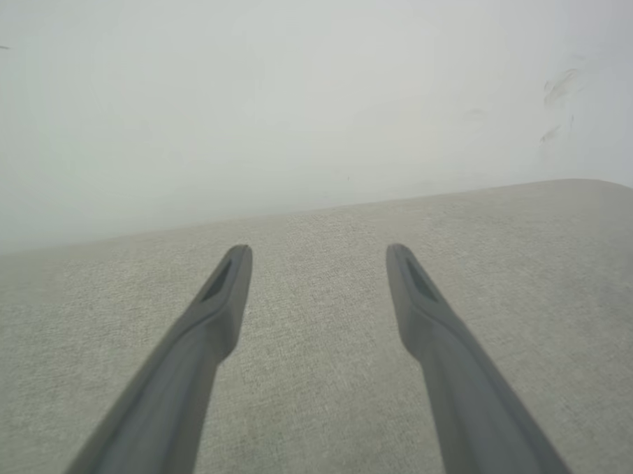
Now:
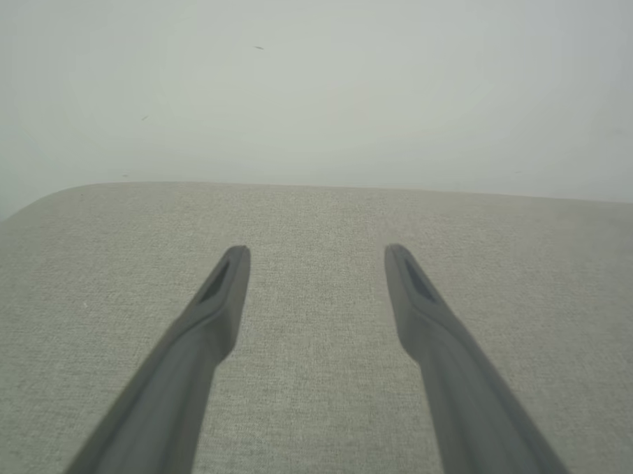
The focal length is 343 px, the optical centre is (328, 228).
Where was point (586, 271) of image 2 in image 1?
[482, 314]
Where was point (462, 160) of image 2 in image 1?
[322, 167]
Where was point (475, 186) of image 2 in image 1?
[343, 192]
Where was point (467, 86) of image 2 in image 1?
[309, 78]
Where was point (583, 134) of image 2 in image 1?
[442, 120]
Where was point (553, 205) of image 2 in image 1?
[427, 213]
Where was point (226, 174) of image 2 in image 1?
[1, 234]
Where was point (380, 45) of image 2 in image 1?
[183, 31]
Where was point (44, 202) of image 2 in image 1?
out of view
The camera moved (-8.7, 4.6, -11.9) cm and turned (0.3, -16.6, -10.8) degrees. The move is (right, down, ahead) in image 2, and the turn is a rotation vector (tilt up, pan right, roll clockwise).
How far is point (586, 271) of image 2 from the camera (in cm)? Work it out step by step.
In image 1: (482, 314)
Lens distortion: too large to triangulate
Depth by eye ≈ 31.9 cm
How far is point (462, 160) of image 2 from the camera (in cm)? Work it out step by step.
In image 1: (322, 167)
Lens distortion: small
Without the rotation = (322, 167) rotated by (-0.3, 16.6, 10.8) degrees = (435, 176)
Disparity in x = 435 − 462 = -27 px
Pixels from centre = 435 − 328 = 107 px
Depth = (focal length × move right − pixels from centre × move ahead) ÷ disparity = (343 × (-8.7) − 107 × (-11.9)) ÷ (-27) = (-2984.1 − (-1273.3)) ÷ (-27) = -1710.8 ÷ (-27) = 63.4 cm
